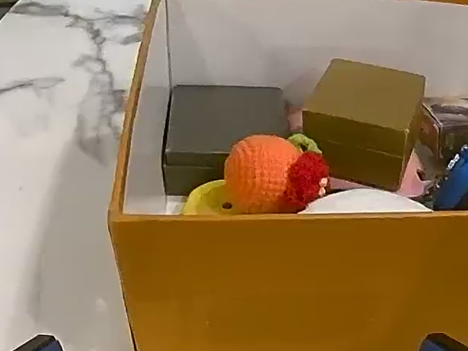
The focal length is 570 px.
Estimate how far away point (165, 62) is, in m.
0.334
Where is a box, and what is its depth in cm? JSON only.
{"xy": [361, 111], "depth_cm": 29.9}
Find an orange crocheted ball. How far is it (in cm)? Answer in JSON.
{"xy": [259, 163], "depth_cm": 27.9}
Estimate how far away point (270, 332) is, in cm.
20.1
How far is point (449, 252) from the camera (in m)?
0.176
